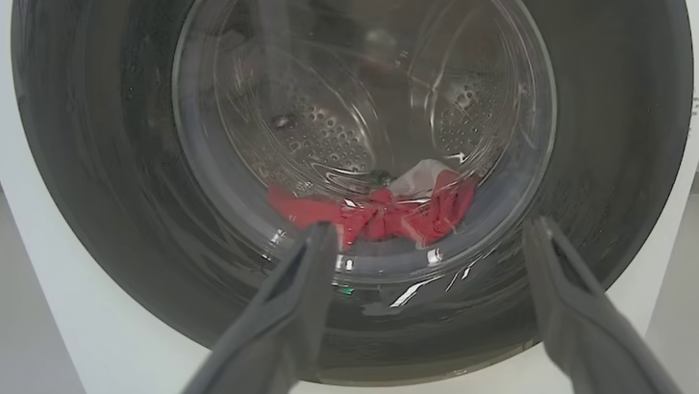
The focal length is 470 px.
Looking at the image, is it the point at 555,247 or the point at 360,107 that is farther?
the point at 360,107

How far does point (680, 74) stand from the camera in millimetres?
294

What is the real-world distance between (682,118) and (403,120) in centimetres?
24.3

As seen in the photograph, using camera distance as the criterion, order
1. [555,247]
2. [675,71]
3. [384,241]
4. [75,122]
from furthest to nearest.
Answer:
[384,241] > [75,122] > [675,71] > [555,247]

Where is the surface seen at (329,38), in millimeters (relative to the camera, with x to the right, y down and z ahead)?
(-16, -135, 407)

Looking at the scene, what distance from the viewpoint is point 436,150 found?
18.07 inches

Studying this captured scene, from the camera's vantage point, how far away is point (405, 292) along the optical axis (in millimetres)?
440

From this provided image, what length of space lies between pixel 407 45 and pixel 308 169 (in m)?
0.16

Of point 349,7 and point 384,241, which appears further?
point 384,241

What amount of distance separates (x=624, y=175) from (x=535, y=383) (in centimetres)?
28.4

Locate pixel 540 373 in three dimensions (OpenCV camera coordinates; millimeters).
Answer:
(214, 201, 499)

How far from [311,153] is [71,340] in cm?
29.5

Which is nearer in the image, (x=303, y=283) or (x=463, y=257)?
(x=303, y=283)

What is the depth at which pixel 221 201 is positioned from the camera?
0.45 meters

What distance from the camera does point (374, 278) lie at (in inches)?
18.27

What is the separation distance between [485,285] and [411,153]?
5.84 inches

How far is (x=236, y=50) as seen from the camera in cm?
40.6

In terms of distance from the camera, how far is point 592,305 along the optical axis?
2.78 inches

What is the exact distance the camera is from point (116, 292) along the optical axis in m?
0.48

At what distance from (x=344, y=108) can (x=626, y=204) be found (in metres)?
0.27

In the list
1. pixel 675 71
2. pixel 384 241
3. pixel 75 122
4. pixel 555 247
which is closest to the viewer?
pixel 555 247

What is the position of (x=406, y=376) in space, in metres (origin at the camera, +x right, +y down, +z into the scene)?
(0.055, 0.172, 0.447)

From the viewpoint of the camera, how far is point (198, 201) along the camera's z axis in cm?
43.4
